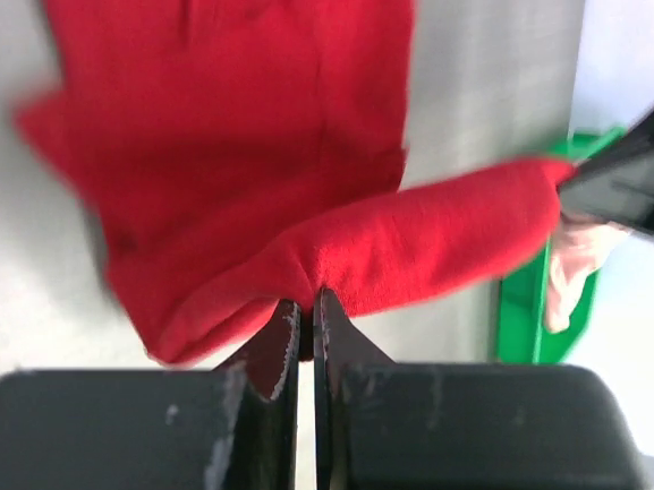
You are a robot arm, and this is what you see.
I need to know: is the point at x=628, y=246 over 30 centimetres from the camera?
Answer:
yes
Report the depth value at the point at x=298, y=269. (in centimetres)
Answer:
That's 14.6 centimetres.
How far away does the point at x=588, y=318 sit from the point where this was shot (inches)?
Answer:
The camera is 31.0 inches from the point at x=588, y=318.
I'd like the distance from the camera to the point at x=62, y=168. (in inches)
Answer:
About 8.1 inches.
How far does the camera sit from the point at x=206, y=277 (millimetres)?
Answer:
Depth: 238 millimetres.
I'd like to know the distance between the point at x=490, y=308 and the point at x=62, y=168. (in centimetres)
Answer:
~54.4 centimetres
